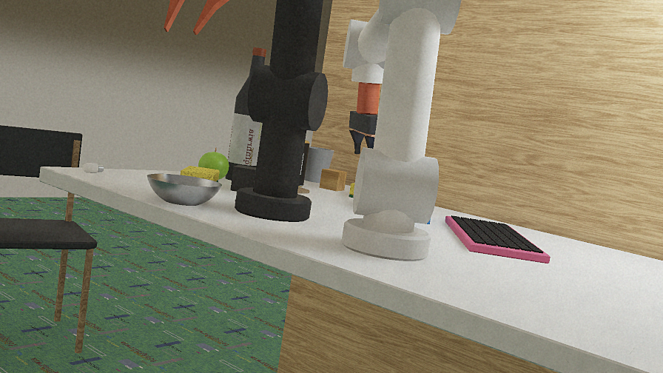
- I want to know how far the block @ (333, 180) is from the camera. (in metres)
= 1.66
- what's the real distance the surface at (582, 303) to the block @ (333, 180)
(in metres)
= 0.86
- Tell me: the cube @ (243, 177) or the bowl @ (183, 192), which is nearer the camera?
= bowl
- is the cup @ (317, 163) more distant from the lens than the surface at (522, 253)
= Yes.
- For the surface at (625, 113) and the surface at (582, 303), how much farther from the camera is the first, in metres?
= 0.52
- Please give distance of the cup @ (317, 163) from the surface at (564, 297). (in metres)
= 0.96
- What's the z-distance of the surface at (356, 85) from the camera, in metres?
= 1.83
